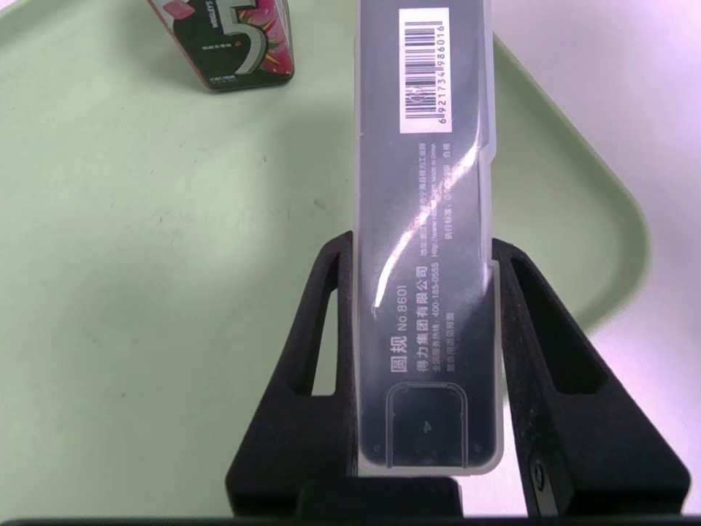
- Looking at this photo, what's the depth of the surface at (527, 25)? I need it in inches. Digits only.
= 8.8
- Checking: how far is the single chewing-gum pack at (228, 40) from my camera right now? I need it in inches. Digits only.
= 7.2
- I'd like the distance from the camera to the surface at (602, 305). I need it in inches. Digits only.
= 7.8
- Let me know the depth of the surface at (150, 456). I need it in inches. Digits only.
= 7.9
